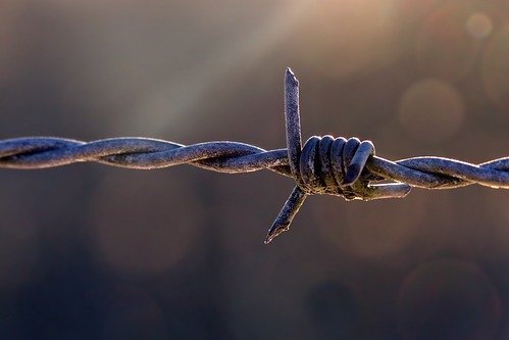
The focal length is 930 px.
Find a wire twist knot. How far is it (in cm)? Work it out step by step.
Location: (335, 167)
Opposite edges: (298, 161), (368, 179)
Span in pixels = √((368 − 298)² + (179 − 161)²) = 72 px
Physical span ≈ 1.2 cm
Distance = focal length × physical span / span in pixels = 930 × 1.2 / 72 = 15.5 cm
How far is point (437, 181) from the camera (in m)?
0.15
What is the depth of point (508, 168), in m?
0.15
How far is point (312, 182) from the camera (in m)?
0.15
